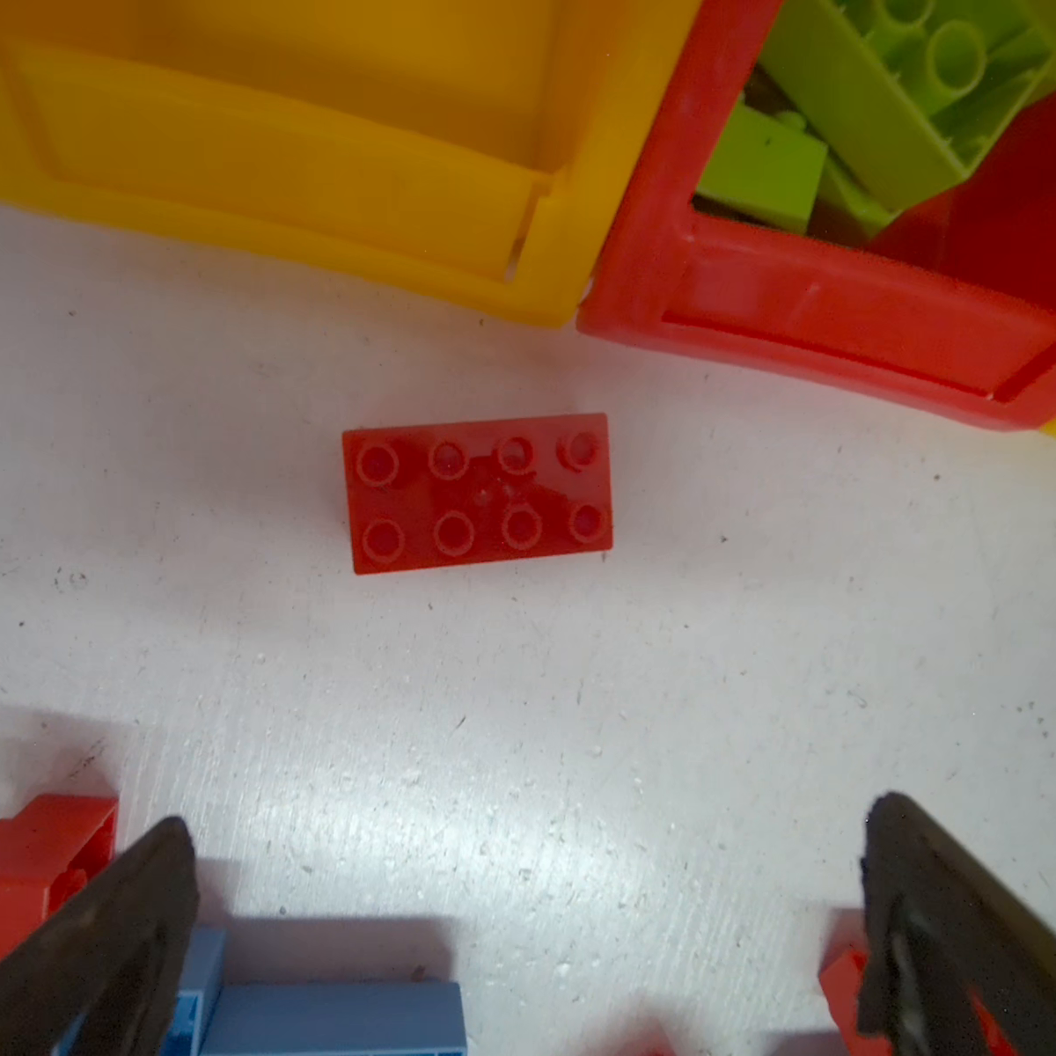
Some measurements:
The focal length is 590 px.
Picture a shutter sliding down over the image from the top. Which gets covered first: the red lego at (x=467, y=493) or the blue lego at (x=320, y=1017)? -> the red lego
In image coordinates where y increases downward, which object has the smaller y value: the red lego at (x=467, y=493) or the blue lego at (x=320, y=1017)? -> the red lego
